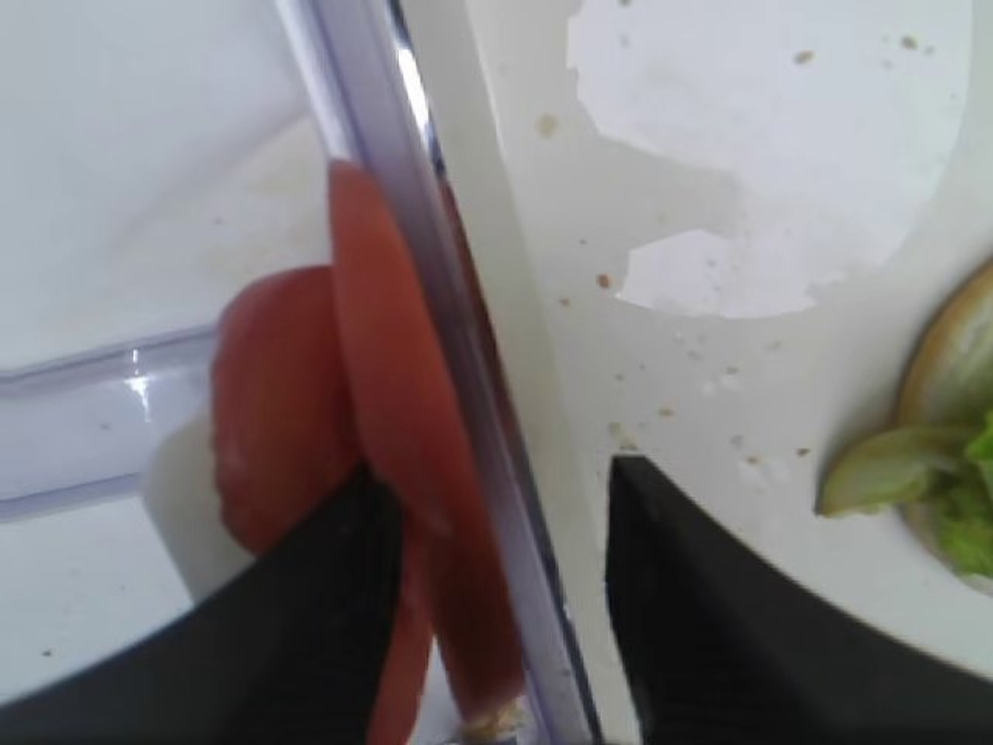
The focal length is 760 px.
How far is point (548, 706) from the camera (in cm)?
20.3
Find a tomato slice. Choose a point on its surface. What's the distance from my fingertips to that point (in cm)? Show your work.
Where the fingertips would meet: at (504, 512), depth ~ 12.1 cm
Tomato slice: at (408, 418), depth ~ 9.4 cm
Forward = object depth - fingertip depth = 9.4 - 12.1 = -2.7 cm
Right of the fingertips ~ -1.2 cm
Down from the fingertips ~ -1.8 cm
Straight-line distance = sqrt(forward**2 + right**2 + down**2) = sqrt((-2.7)**2 + (-1.2)**2 + (-1.8)**2) = 3.5 cm
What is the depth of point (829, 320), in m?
0.157
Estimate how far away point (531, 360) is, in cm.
16.1
